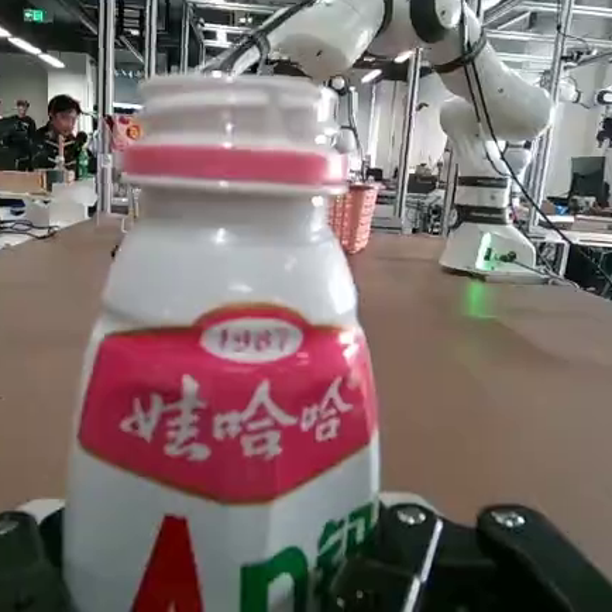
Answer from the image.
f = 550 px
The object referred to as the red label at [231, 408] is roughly 46 mm long.
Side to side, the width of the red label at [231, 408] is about 27 mm.
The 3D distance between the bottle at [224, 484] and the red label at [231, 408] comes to 11 mm.
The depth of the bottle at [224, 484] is 76 mm.
